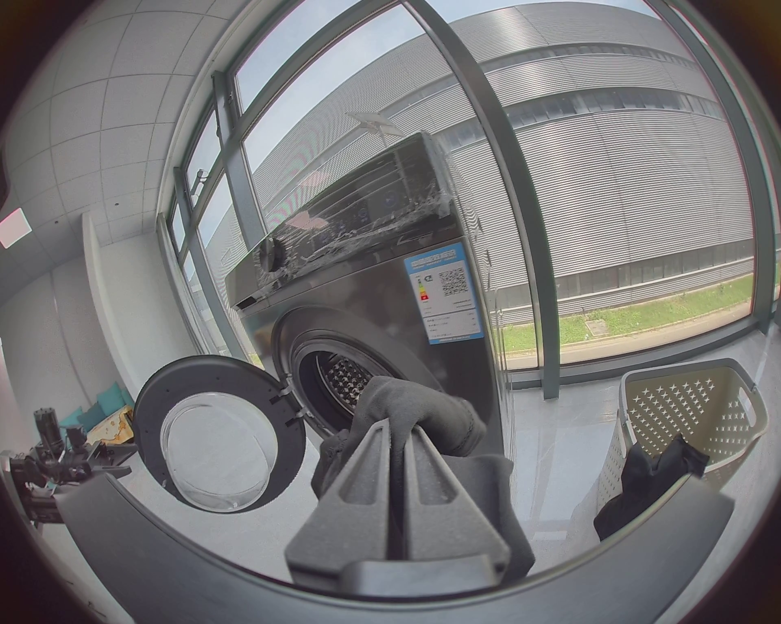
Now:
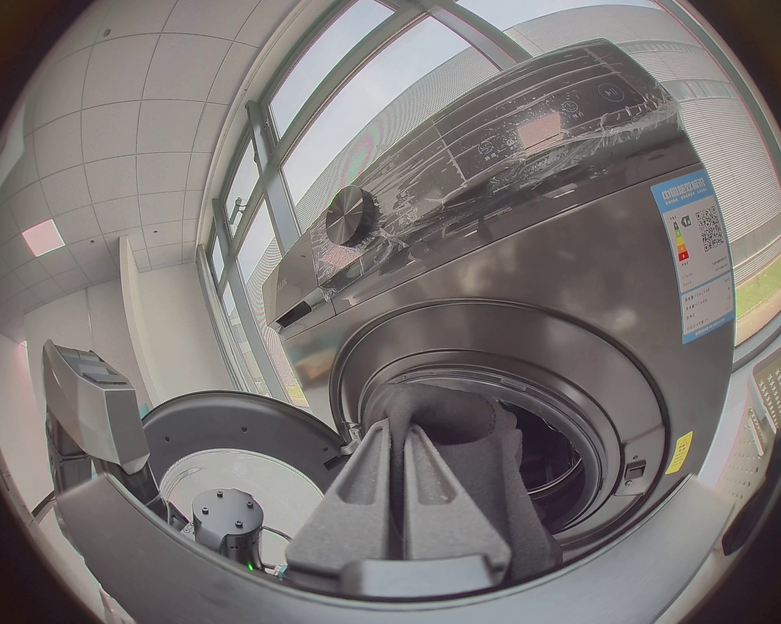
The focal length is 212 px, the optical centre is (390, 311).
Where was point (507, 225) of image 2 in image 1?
[333, 275]
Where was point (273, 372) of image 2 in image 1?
[236, 340]
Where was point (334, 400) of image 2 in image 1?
[275, 358]
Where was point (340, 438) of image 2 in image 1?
[281, 384]
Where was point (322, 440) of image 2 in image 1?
[268, 384]
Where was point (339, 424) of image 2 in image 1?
[280, 375]
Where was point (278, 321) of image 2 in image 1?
[237, 305]
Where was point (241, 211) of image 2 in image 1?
[202, 182]
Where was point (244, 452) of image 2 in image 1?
[218, 393]
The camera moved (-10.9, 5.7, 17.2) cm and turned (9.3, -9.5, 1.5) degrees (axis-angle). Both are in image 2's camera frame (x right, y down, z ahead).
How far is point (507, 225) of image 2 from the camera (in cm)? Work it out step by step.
Same point in image 1: (333, 275)
Lens distortion: too large to triangulate
Depth ~ 12.5 cm
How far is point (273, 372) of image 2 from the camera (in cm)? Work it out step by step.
Same point in image 1: (236, 340)
Lens distortion: too large to triangulate
Depth ~ 217.6 cm
